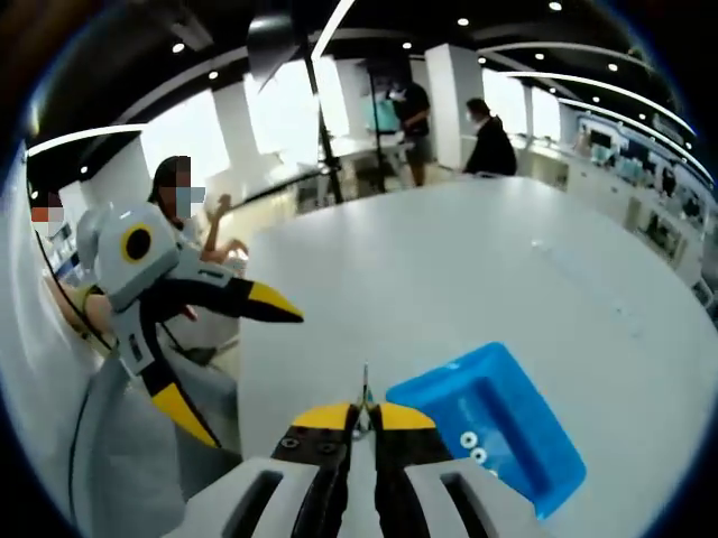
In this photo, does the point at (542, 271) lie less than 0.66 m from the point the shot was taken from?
Yes
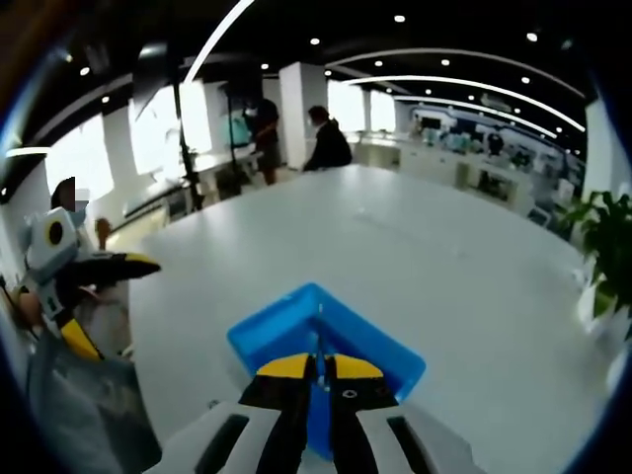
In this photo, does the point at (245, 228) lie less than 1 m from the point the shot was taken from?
Yes
